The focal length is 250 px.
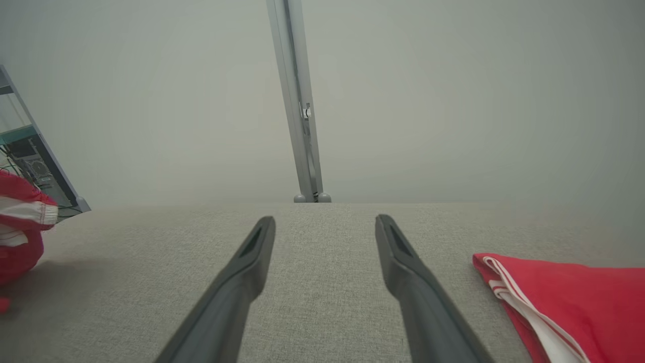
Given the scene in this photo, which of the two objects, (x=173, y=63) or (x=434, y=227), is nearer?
(x=434, y=227)

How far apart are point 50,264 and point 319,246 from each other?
414 mm

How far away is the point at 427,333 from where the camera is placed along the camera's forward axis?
0.06 m

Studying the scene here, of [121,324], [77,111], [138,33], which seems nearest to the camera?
[121,324]

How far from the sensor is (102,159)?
2.811 feet

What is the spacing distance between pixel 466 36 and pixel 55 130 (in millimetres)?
1292

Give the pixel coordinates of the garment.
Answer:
[20,236]

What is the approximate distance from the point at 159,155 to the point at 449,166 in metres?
0.87

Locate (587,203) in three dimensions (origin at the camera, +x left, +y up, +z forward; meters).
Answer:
(-0.659, -0.005, 0.587)

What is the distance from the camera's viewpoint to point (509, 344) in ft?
0.64

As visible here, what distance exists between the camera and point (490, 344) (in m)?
0.20

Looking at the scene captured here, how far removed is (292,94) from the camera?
63.2 centimetres

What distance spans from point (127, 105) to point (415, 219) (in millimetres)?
875

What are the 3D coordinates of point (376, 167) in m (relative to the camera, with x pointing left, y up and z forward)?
(-0.148, 0.093, 0.677)

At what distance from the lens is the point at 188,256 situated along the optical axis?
1.102 feet

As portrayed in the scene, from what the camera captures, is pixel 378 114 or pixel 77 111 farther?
pixel 77 111

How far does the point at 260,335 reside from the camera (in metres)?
0.22

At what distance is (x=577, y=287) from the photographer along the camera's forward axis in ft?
0.69
